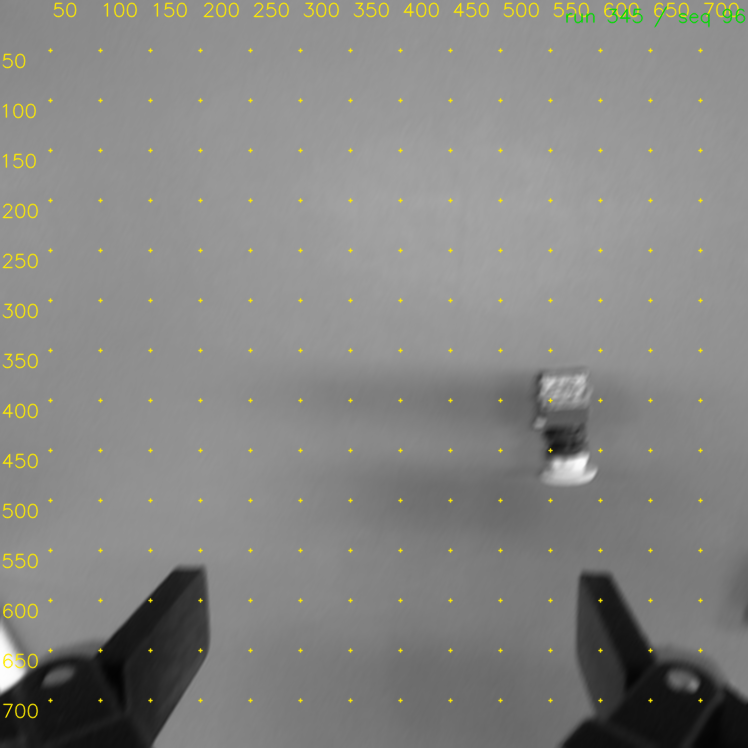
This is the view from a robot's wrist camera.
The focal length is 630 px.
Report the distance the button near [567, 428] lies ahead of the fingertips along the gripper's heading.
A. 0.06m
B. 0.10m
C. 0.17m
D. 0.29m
D.
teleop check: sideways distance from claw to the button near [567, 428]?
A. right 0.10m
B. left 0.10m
A.
